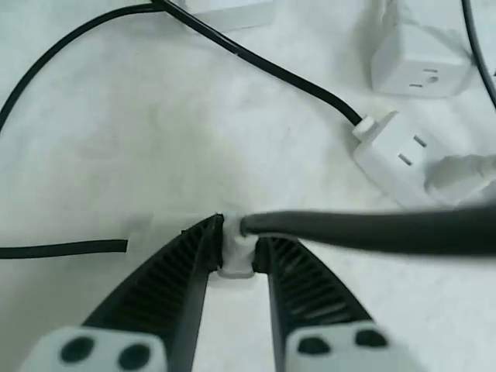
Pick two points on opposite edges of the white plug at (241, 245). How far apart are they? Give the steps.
Physical size: about 1.2 cm
Endpoints: (222, 244), (255, 247)
Apparent size = sqrt((255 - 222)^2 + (247 - 244)^2) = 33 px
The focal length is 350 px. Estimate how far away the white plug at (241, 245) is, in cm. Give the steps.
Distance from the camera = focal length * physical size / apparent size = 350 * 1.2 / 33 = 12.7 cm
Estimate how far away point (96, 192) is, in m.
0.16
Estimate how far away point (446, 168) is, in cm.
15.1
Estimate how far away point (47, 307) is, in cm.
15.1
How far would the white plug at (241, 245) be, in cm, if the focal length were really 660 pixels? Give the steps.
Distance from the camera = focal length * physical size / apparent size = 660 * 1.2 / 33 = 24.0 cm
